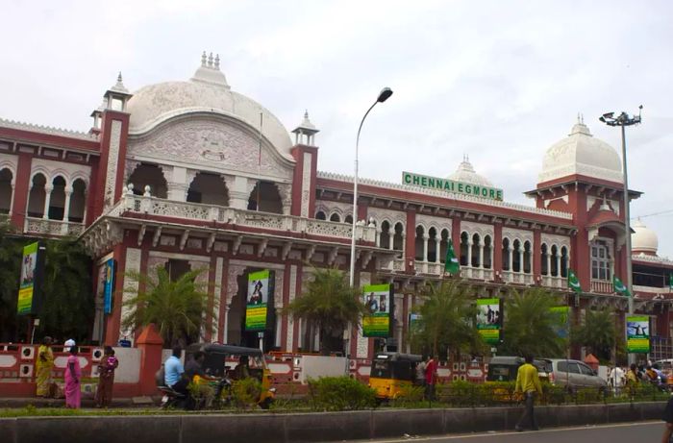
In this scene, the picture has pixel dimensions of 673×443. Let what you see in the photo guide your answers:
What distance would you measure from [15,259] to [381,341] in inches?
585

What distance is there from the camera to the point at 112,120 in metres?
30.7

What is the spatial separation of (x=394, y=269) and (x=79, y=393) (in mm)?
22720

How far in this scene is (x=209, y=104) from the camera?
3375 cm

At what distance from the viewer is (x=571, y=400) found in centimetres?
1820

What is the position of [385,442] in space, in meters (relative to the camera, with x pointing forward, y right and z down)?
(13.10, 0.82, 3.73)

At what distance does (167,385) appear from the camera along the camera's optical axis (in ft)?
44.1

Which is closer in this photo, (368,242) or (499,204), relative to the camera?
(368,242)

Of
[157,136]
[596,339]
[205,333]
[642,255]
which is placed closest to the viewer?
[205,333]

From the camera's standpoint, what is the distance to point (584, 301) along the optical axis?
146ft

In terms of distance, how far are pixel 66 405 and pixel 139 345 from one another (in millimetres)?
4142

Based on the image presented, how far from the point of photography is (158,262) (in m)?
28.0

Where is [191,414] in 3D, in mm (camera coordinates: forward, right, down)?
(11633, -2165, 2892)

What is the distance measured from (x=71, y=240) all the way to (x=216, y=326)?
723cm

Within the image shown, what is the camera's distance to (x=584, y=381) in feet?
86.7

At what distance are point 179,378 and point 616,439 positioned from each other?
827cm

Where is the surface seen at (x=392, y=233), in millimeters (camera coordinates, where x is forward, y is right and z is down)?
(38875, 2813, 577)

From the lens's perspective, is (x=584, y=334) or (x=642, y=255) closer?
(x=584, y=334)

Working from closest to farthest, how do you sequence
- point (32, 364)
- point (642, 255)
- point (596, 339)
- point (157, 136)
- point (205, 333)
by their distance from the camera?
point (32, 364) < point (205, 333) < point (157, 136) < point (596, 339) < point (642, 255)

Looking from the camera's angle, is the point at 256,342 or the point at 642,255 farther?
the point at 642,255

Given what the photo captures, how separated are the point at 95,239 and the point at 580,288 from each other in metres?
25.2

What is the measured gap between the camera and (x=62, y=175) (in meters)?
31.2

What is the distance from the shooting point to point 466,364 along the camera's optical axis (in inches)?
1059
